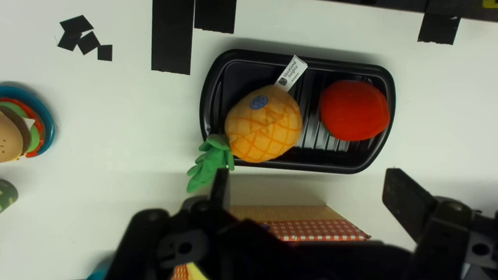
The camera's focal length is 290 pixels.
required jaw opening for the red round plush at (353, 110) ... 7.9 centimeters.
